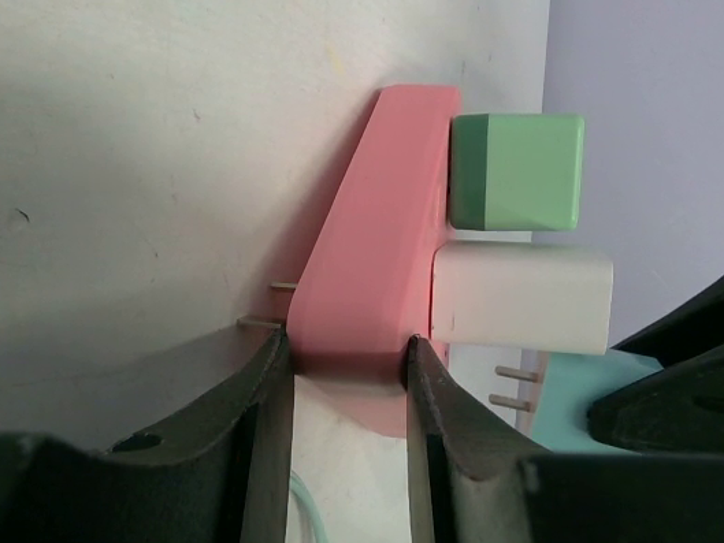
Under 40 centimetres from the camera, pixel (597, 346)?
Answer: Yes
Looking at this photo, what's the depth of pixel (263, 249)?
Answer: Roughly 16.3 centimetres
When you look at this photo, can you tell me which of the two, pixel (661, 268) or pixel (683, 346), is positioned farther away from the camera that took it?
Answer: Pixel (661, 268)
